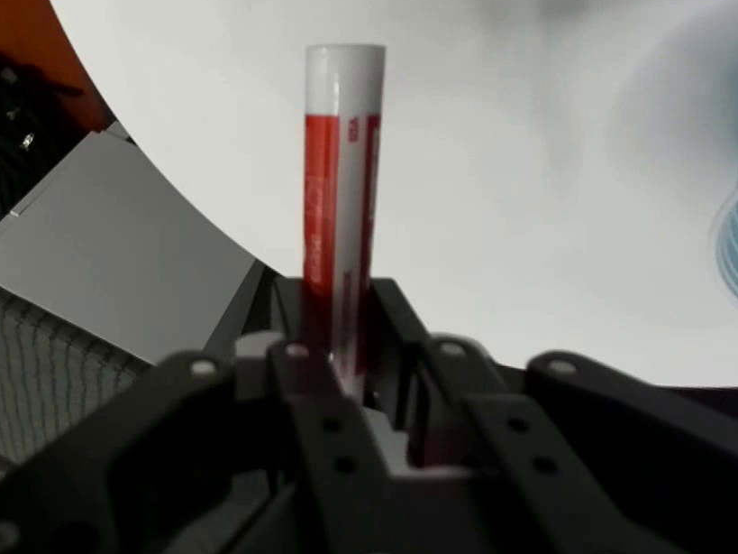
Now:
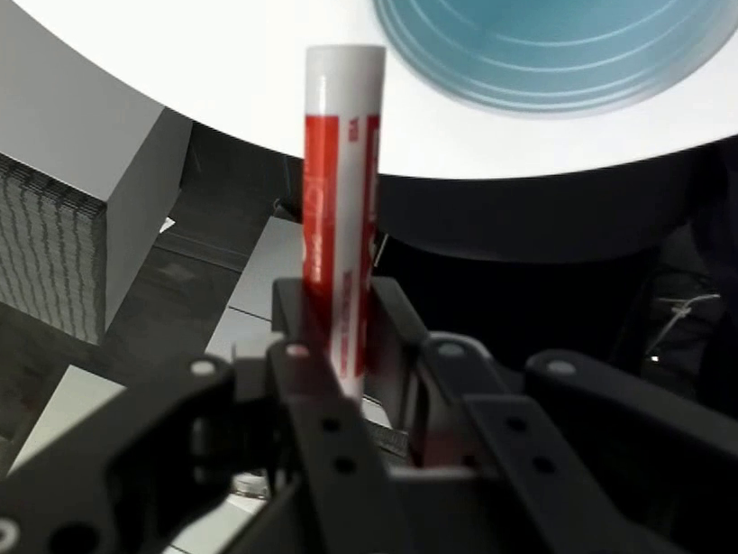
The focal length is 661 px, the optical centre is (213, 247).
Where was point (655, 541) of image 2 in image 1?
on the gripper
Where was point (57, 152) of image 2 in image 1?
[137, 328]
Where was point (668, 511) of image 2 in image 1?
on the gripper
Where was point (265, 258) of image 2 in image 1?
hidden
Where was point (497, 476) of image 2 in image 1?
on the gripper
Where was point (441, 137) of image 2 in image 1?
[640, 345]
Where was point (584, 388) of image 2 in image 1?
on the gripper
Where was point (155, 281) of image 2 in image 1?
hidden
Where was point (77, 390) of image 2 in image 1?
out of view
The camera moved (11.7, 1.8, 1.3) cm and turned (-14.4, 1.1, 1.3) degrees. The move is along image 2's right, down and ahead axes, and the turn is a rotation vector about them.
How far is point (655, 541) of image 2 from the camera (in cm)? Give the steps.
Match in image 1: it moves with the camera, so can't triangulate
Depth ~ 7.5 cm
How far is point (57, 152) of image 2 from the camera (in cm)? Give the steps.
Match in image 1: (137, 328)
Lens distortion: small
With the camera's turn undone = (137, 328) rotated by (14.4, -1.1, -1.3) degrees = (124, 163)
Parallax in x = 124 - 57 = 67 px
Pixels from centre = 124 - 213 = -89 px
Depth = (focal length * move right - pixels from centre * move ahead) / parallax = (661 * 11.7 - (-89) * 1.3) / 67 = (7733.7 - (-115.7)) / 67 = 7849.4 / 67 = 117.2 cm
